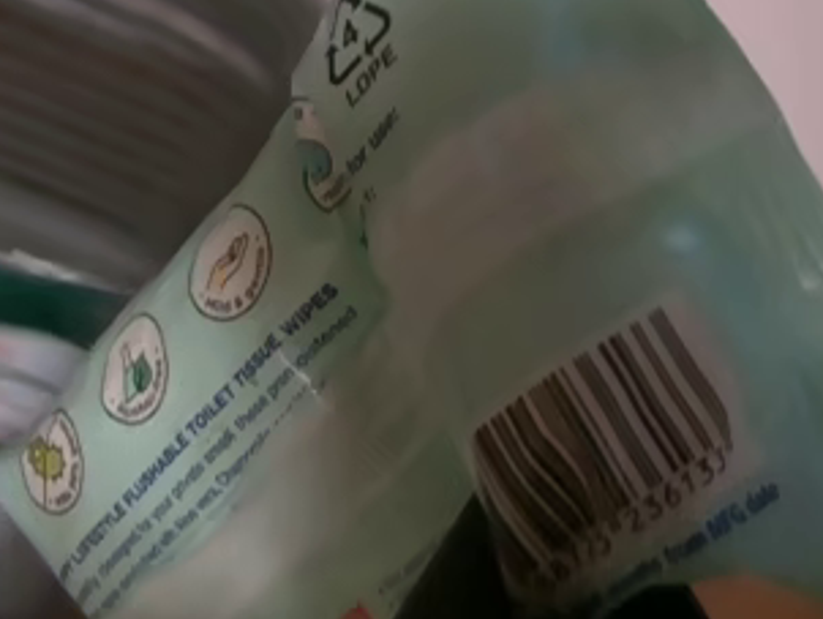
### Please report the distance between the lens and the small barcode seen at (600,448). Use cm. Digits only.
7.9

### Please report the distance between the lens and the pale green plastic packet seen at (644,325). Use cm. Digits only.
7.7

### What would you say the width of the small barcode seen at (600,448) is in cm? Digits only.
1.6

